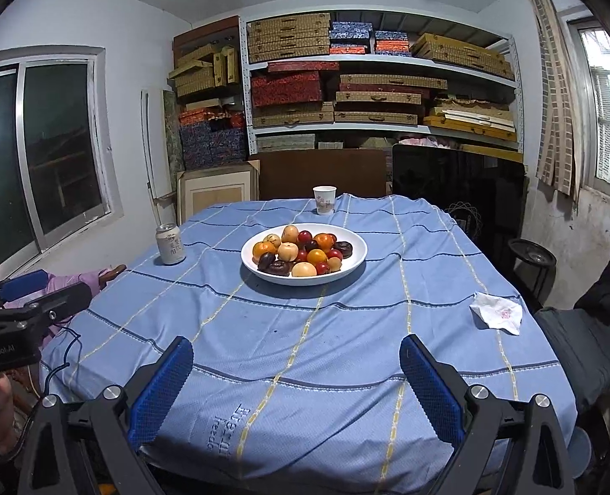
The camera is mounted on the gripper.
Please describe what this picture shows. The picture shows a table covered with a blue cloth, holding a white plate of assorted fruit, a can, a paper cup and a crumpled tissue, with shelves of stacked boxes behind it and gripper jaws in the foreground.
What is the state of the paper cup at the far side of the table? Standing upright
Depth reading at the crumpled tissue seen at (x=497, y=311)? 31.7 cm or so.
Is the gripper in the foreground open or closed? The gripper is open.
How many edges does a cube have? A cube has twelve edges.
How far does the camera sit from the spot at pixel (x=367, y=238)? It's 64.2 cm away.
